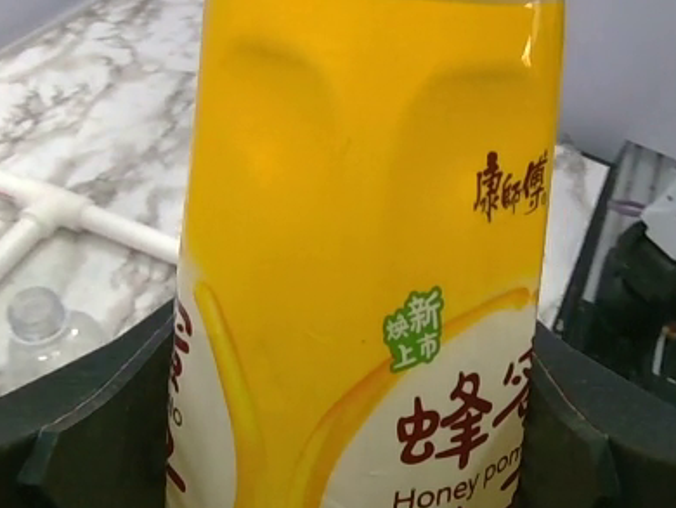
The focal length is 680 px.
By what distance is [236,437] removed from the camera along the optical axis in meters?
0.091

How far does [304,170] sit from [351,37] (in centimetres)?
1.6

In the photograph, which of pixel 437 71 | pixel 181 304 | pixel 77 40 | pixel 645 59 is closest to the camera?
pixel 437 71

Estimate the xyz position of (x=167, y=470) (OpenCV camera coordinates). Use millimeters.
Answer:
(-27, 34, 111)

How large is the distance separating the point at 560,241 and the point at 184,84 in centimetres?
48.8

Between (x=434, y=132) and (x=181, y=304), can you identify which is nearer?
(x=434, y=132)

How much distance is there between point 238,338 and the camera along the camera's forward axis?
88mm

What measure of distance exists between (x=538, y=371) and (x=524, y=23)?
0.159 feet

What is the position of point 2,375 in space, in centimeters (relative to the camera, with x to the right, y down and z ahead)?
(-27.0, 9.7, 56.5)

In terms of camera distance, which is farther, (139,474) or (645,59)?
(645,59)

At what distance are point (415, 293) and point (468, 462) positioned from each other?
0.085 feet

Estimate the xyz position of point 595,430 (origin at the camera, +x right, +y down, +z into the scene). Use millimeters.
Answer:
(28, 19, 73)

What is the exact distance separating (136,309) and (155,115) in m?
0.274

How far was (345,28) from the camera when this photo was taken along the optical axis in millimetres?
75

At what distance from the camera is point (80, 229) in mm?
659

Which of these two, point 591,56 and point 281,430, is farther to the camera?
point 591,56

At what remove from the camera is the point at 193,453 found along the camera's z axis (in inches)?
3.85

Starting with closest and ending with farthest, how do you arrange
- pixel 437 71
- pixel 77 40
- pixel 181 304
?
1. pixel 437 71
2. pixel 181 304
3. pixel 77 40

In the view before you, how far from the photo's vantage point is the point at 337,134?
78 mm

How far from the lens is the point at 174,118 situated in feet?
2.603

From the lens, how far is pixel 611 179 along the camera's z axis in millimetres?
839

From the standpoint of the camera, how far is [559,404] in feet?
0.277

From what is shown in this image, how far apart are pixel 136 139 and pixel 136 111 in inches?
1.86
